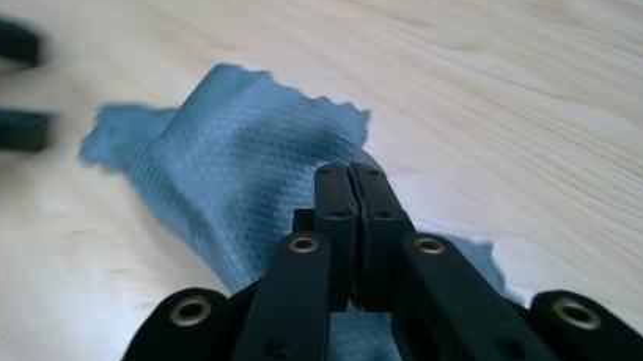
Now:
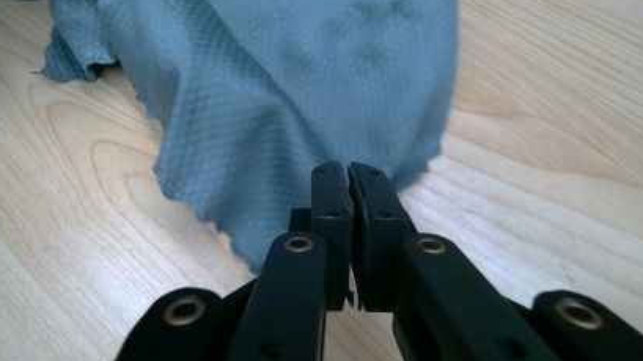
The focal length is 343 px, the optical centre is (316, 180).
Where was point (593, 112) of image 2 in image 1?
[569, 226]
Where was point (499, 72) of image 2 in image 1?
[481, 189]
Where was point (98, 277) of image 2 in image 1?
out of view
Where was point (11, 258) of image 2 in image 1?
out of view
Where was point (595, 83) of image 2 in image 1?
[569, 197]
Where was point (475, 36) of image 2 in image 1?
[458, 153]
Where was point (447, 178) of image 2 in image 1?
hidden
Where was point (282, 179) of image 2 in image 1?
hidden
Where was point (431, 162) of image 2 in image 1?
hidden
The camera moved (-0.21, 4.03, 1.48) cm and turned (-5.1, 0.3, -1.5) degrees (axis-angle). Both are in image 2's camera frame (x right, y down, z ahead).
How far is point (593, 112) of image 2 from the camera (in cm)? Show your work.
In image 1: (569, 226)
Lens distortion: small
With the camera's turn undone = (569, 226) rotated by (5.1, -0.3, 1.5) degrees = (563, 202)
Parallax in y = 202 - 112 = 90 px
Pixels from centre = 202 - 180 = 22 px
Depth = (focal length · move down - pixels from centre · move ahead) / parallax = (343 · 4.03 - 22 · 1.48) / 90 = (1382.29 - 32.56) / 90 = 1349.73 / 90 = 15.0 cm
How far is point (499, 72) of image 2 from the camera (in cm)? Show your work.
In image 1: (481, 189)
Lens distortion: small
With the camera's turn undone = (481, 189) rotated by (5.1, -0.3, 1.5) degrees = (479, 163)
Parallax in y = 163 - 72 = 91 px
Pixels from centre = 163 - 180 = -17 px
Depth = (focal length · move down - pixels from centre · move ahead) / parallax = (343 · 4.03 - (-17) · 1.48) / 91 = (1382.29 - (-25.16)) / 91 = 1407.45 / 91 = 15.5 cm
